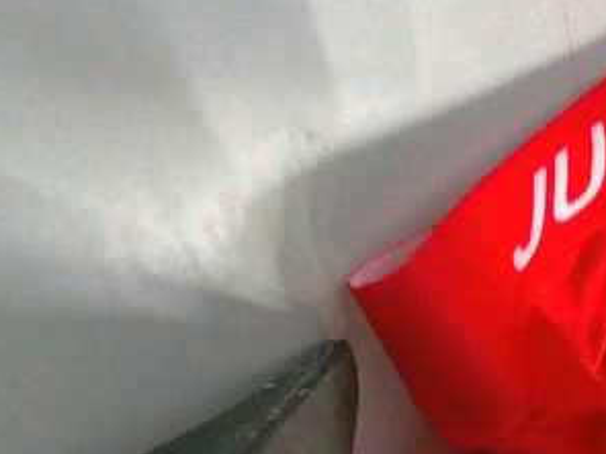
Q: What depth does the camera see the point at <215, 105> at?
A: Close to 4.7in.
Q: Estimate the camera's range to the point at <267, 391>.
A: Around 4.5in.
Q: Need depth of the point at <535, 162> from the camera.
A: About 6.8in.
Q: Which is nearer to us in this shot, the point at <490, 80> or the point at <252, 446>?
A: Pretty sure it's the point at <252, 446>.
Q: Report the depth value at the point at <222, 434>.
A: 4.0in or so.
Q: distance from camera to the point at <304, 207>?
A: Depth: 5.4in.
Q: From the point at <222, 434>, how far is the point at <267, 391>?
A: 0.5in
